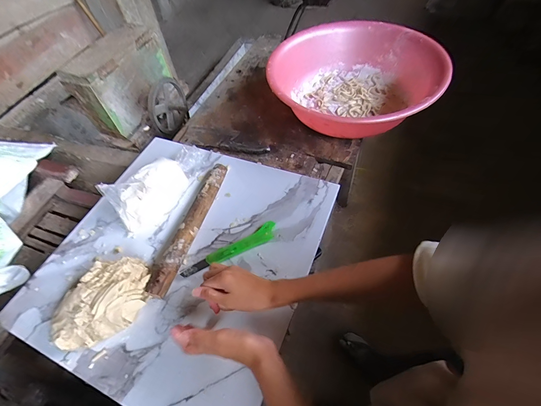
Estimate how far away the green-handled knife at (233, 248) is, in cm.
52.8
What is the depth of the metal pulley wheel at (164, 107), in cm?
105.3
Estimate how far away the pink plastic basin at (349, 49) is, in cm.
71.3
